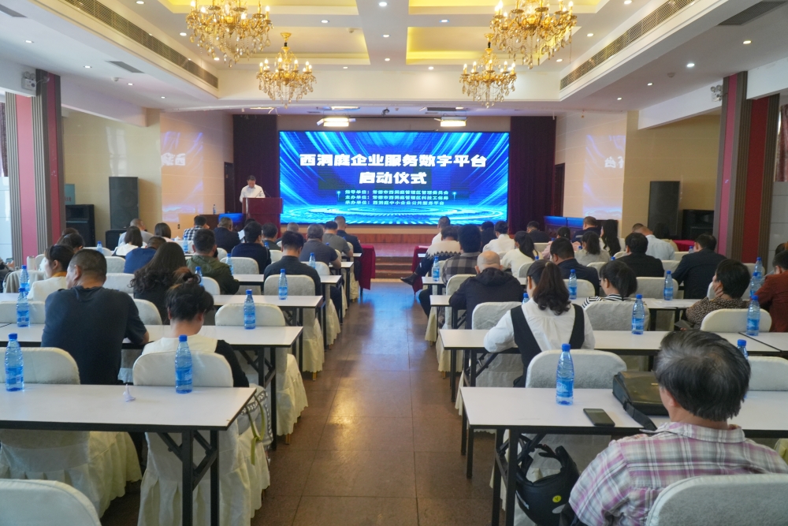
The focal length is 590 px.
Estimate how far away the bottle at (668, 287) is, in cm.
476.9
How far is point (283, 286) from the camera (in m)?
4.532
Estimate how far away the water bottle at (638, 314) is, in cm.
354.1
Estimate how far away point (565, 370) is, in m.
2.273
